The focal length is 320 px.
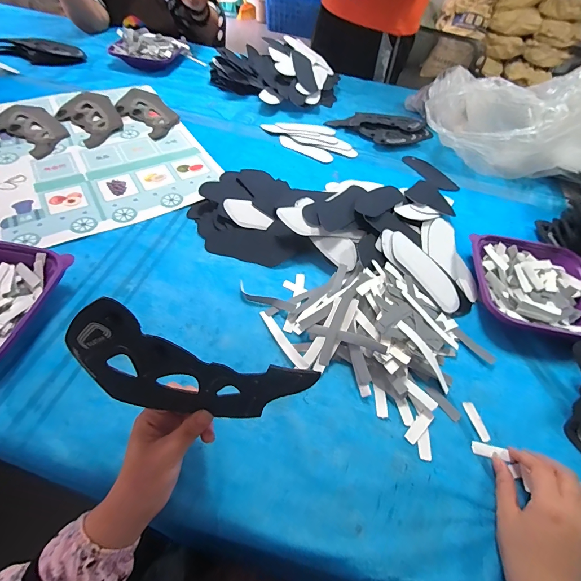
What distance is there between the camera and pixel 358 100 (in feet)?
2.90

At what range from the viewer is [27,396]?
349 millimetres

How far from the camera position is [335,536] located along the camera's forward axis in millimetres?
306

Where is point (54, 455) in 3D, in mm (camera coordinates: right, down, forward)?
(-233, 163, 321)

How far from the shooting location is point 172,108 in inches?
29.92

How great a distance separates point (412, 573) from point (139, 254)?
504 millimetres

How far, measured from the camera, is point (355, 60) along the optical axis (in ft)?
3.51

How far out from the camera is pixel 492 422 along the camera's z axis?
392 mm

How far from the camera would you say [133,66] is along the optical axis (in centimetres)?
87.0

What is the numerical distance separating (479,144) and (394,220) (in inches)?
12.21

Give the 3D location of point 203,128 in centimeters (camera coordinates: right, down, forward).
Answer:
(-19.6, -36.3, 72.9)

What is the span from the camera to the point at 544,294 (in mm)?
496

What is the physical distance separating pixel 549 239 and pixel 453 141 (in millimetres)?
273

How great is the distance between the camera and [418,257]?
0.51 metres

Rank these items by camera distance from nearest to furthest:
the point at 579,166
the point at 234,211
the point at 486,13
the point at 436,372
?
the point at 436,372 < the point at 234,211 < the point at 579,166 < the point at 486,13

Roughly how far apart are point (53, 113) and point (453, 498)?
960mm

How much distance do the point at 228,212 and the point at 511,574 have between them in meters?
0.55

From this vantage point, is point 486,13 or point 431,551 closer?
point 431,551

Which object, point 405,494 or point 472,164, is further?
point 472,164

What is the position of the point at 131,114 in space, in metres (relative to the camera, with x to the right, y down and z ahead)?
(-0.354, -0.392, 0.724)

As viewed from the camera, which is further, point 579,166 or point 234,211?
point 579,166

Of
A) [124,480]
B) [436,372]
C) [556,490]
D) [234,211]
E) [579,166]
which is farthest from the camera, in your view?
[579,166]

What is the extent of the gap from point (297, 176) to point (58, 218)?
0.43 metres
